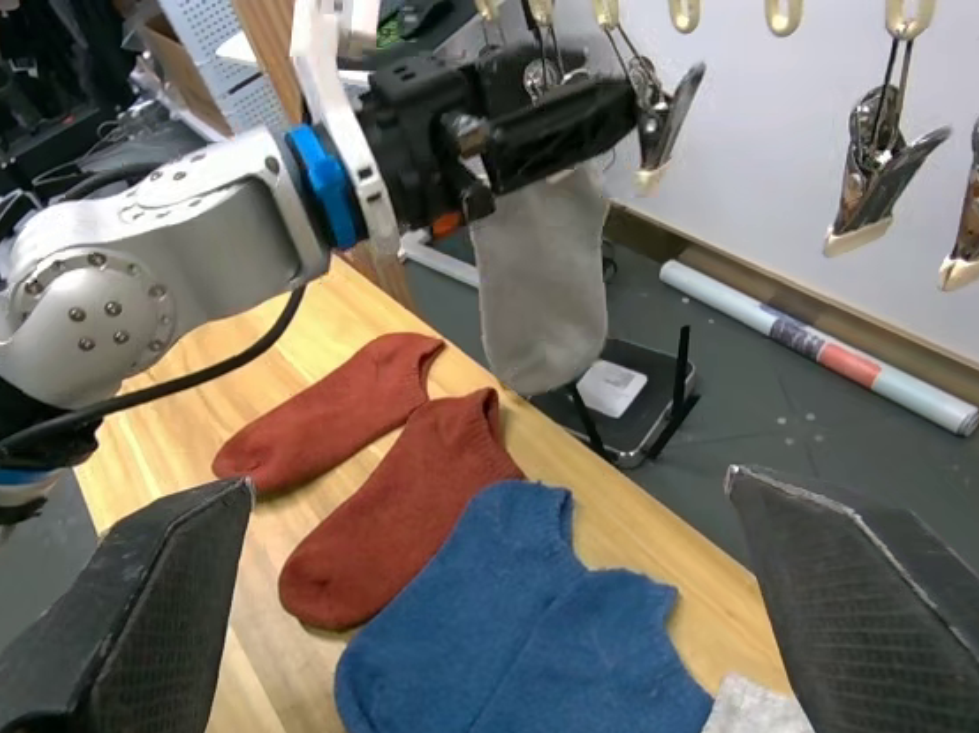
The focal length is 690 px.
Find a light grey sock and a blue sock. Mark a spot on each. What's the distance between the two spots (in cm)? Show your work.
Light grey sock: pixel (536, 246), depth ≈ 35.9 cm
Blue sock: pixel (426, 663), depth ≈ 35.6 cm
Gap in the image plane ≈ 22.4 cm
Depth gap = 35.9 − 35.6 = 0.3 cm
Straight-line distance = √(gap in the image plane² + depth gap²) = √(22.4² + 0.3²) = 22.4 cm
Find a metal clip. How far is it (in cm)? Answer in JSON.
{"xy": [969, 255], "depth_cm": 19.0}
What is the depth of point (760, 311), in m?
1.14
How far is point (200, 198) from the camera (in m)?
0.25
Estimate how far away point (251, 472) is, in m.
0.48
